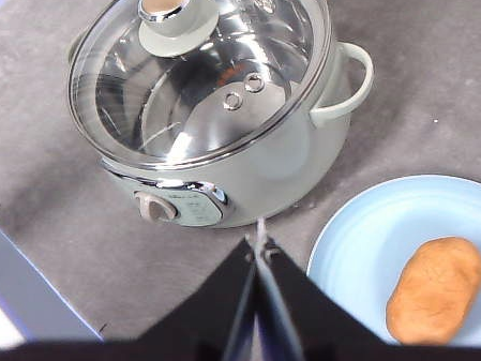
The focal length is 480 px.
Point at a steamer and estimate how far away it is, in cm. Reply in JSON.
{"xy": [228, 167], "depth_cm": 36.8}
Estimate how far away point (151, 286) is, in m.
0.470
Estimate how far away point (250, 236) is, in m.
0.467
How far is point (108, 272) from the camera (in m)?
0.490
